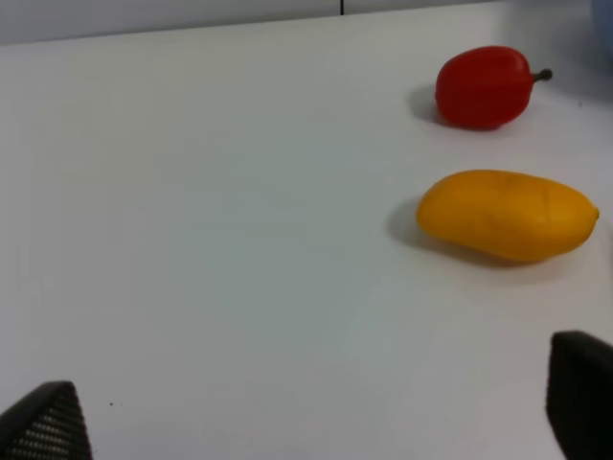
- For a two-finger grasp, how wide is the mango, in inches?
- 2.5 inches
